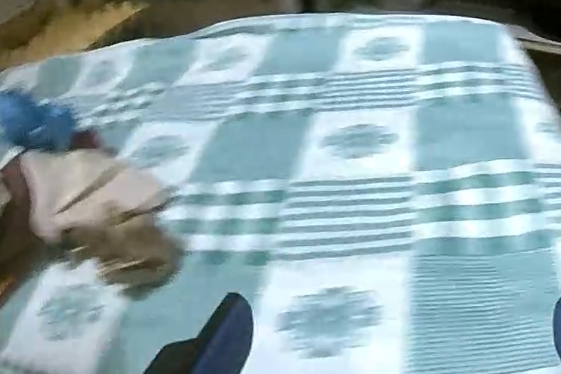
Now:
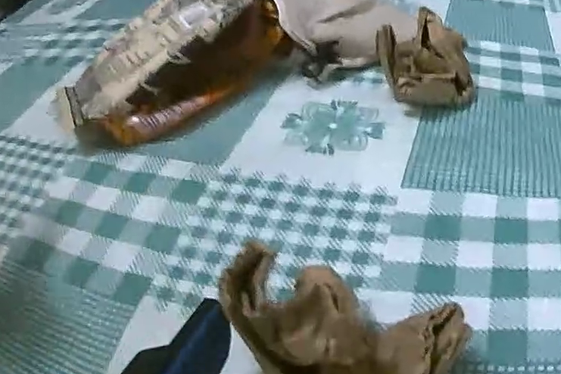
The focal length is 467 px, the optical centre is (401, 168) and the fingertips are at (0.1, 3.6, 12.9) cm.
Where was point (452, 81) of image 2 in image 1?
[142, 265]
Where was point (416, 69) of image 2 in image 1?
[112, 256]
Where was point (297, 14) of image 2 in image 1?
[43, 208]
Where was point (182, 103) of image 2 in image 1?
out of view
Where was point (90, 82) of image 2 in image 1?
out of view
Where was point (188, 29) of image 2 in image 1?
out of view
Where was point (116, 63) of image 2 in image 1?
out of view
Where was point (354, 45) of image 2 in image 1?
[85, 230]
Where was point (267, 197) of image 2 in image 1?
out of view
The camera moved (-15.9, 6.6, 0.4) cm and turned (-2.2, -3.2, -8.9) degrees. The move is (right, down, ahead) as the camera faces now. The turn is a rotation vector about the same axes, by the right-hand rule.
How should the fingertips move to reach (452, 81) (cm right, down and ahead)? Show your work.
Match in image 1: (142, 265)
Lens distortion: too large to triangulate
Depth by eye: about 22.9 cm
Right of the camera = (x - centre x) * depth / focal length = (452 - 401) * 22.9 / 467 = 2.5 cm
Down from the camera = (y - centre y) * depth / focal length = (81 - 168) * 22.9 / 467 = -4.3 cm
Offset = (right, down, depth) - fingertips = (2.5, -4.3, 22.9) - (0.1, 3.6, 12.9) = (2.4, -7.9, 10.0) cm
Between the fingers? no
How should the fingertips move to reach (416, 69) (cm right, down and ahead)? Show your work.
Match in image 1: (112, 256)
Lens distortion: too large to triangulate
Depth by eye: about 22.7 cm
Right of the camera = (x - centre x) * depth / focal length = (416 - 401) * 22.7 / 467 = 0.7 cm
Down from the camera = (y - centre y) * depth / focal length = (69 - 168) * 22.7 / 467 = -4.8 cm
Offset = (right, down, depth) - fingertips = (0.7, -4.8, 22.7) - (0.1, 3.6, 12.9) = (0.6, -8.4, 9.8) cm
Between the fingers? no
